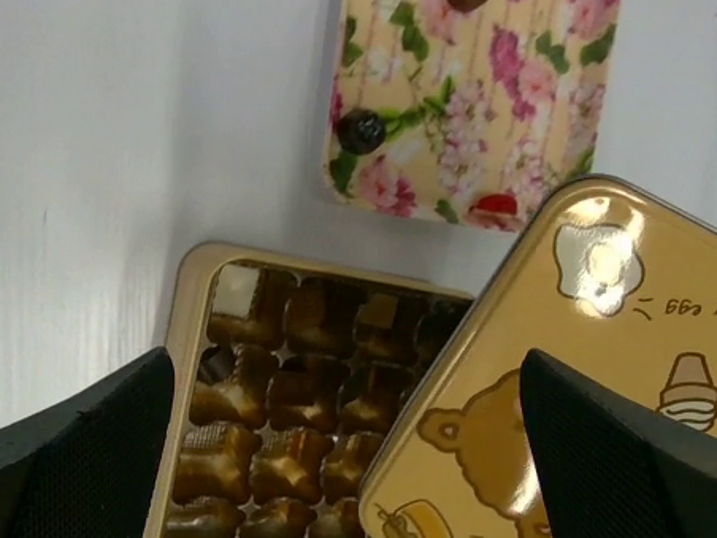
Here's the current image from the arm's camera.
**What depth would a depth sensor at the camera report for the tray at pixel 541,97? Answer in metres.**
0.440 metres

**What distance is there between the tray at pixel 541,97 and the lid at pixel 644,368? Answer in metres.**
0.285 metres

**Need to know the nearer one: the box at pixel 221,454 or the lid at pixel 644,368.**
The lid

**Estimate the true distance between the box at pixel 221,454 and point 529,7. Answer in metres.**
0.348 metres

**How far from the camera would you say point 70,408 is? Answer in metres.**
0.105 metres

